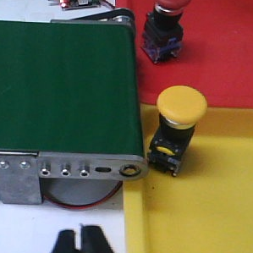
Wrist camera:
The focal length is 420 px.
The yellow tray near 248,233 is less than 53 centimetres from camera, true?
yep
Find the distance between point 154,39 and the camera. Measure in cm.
Looking through the camera, point 154,39 is about 44.7 centimetres away.
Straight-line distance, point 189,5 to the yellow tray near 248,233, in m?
distance from point 189,5 to the yellow tray near 248,233 is roughly 0.299 metres
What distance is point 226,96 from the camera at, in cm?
From where the picture was taken, point 226,96 is about 44.0 centimetres away.
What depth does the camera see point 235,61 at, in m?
Point 235,61 appears at a camera distance of 0.476 metres.
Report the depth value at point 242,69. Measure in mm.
From the viewpoint of this photo, point 242,69 is 469 millimetres away.
